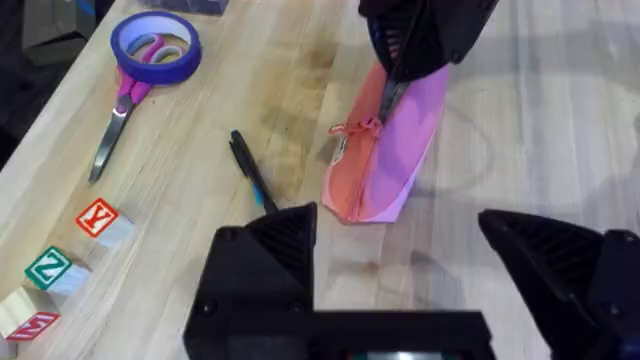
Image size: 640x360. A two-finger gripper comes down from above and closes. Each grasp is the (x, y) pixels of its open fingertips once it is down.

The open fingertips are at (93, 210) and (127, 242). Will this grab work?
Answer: Yes

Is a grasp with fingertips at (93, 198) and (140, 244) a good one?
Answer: Yes

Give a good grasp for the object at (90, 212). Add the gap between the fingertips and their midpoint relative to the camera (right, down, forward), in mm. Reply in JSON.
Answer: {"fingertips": [[75, 213], [129, 256]], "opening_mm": 75, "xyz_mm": [-205, 48, 346]}

